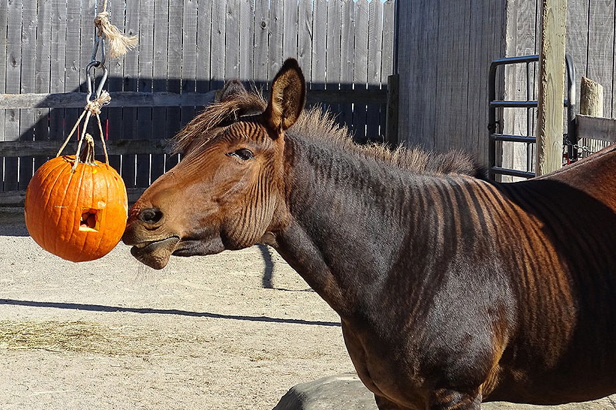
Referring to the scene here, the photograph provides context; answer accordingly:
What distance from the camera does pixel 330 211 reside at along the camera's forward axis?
285 centimetres

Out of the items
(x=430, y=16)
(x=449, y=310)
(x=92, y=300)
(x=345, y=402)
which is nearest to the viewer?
(x=449, y=310)

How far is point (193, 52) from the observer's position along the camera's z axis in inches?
480

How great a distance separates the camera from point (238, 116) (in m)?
2.90

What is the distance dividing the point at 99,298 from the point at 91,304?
0.24 meters

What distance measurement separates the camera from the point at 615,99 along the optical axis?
7.51m

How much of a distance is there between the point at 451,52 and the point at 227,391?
540 centimetres

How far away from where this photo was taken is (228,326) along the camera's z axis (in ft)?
22.2

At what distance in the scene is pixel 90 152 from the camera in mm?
3141

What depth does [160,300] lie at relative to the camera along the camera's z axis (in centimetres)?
757

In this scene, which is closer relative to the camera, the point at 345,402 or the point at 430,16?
the point at 345,402

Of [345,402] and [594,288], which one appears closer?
[594,288]

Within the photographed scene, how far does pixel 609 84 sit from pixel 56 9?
8215 millimetres

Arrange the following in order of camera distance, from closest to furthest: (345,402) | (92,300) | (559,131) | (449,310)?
(449,310) → (345,402) → (559,131) → (92,300)

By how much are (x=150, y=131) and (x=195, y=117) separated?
9619 mm

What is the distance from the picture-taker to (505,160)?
23.5 ft

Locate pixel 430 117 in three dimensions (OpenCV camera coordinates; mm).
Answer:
(1542, -1105, 9918)

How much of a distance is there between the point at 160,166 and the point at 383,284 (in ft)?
33.3

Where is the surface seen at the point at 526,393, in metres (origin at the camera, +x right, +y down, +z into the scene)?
(0.78, 0.67, 2.84)

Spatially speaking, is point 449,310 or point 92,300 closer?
point 449,310

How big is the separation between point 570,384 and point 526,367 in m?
0.18

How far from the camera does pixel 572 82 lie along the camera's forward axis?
19.6 ft

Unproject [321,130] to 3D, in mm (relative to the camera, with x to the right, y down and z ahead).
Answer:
(51, -286, 3025)
